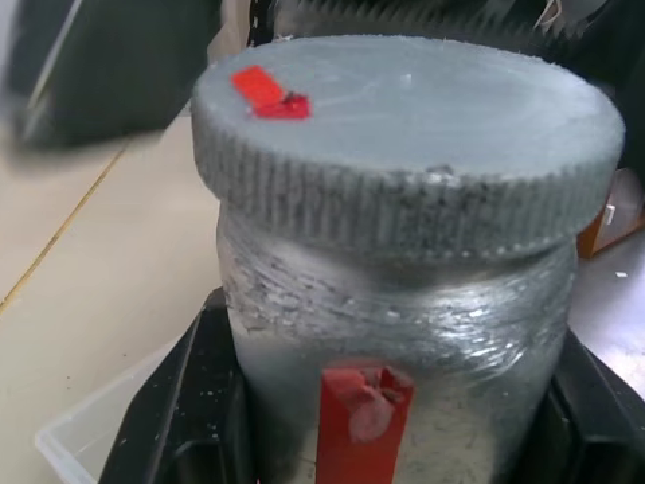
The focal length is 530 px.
Q: Which is farther out, the spot at (366, 45) or the spot at (395, 365)?
A: the spot at (366, 45) B: the spot at (395, 365)
A: A
Q: How far does the spot at (196, 334) sit from the spot at (523, 399)?
A: 0.084 m B: 0.043 m C: 0.022 m D: 0.165 m
A: B
Q: the depth at the spot at (523, 399)?
A: 0.045 m B: 0.063 m
A: B
Q: The spot at (293, 254) closer than 0.1 m to the lens?
A: No B: Yes
A: B
Q: Let me know how far beyond the spot at (475, 476) the spot at (522, 46) sits along the viewing direction.
A: 0.044 m B: 0.026 m
A: B
Q: What distance is the spot at (196, 334) from the camera at?
A: 0.072 m B: 0.046 m
A: A
